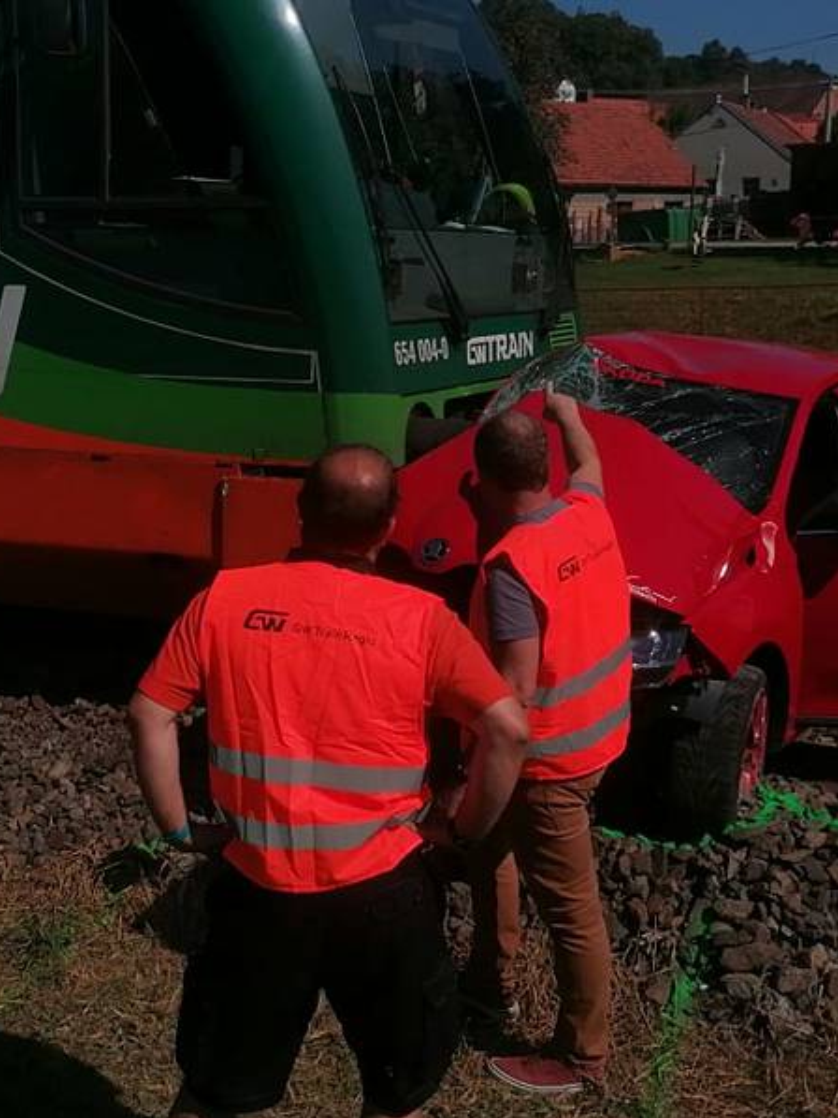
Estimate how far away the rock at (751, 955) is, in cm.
421.5
